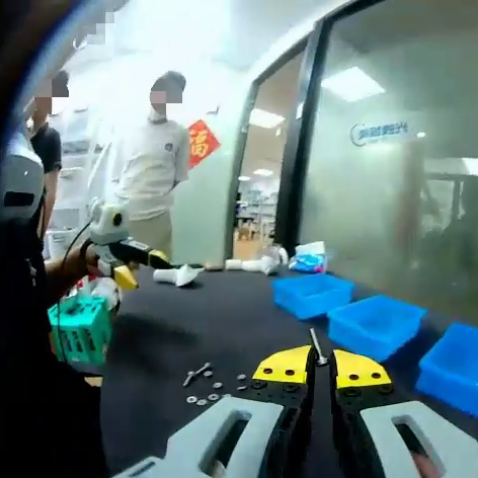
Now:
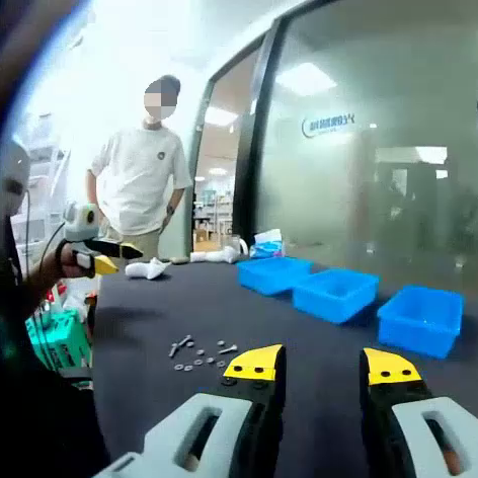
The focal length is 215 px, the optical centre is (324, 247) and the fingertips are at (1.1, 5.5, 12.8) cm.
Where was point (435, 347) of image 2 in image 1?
[474, 404]
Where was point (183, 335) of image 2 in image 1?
[202, 362]
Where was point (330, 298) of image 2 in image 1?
[371, 336]
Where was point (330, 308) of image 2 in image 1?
[369, 346]
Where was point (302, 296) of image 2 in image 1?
[339, 328]
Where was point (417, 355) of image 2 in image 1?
[454, 411]
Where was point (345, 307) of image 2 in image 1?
[386, 347]
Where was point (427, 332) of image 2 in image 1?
[470, 389]
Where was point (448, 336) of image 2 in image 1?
out of view
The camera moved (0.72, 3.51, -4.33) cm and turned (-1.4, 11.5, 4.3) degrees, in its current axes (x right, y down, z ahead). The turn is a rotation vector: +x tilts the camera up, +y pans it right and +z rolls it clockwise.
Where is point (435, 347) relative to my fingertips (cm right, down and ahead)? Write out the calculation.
In image 1: (474, 404)
Lens distortion: too large to triangulate
Depth ≈ 23.6 cm
Right of the camera ≈ 14.9 cm
Down from the camera ≈ 13.4 cm
Offset = (right, down, depth) − fingertips = (14.9, 13.4, 23.6) − (1.1, 5.5, 12.8) = (13.8, 7.9, 10.8) cm
Would the fingertips close on that exact spot? no
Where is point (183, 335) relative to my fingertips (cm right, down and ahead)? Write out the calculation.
In image 1: (202, 362)
Lens distortion: too large to triangulate
Depth ≈ 24.4 cm
Right of the camera ≈ -20.5 cm
Down from the camera ≈ 12.9 cm
Offset = (right, down, depth) − fingertips = (-20.5, 12.9, 24.4) − (1.1, 5.5, 12.8) = (-21.6, 7.4, 11.6) cm
Would the fingertips close on that exact spot? no
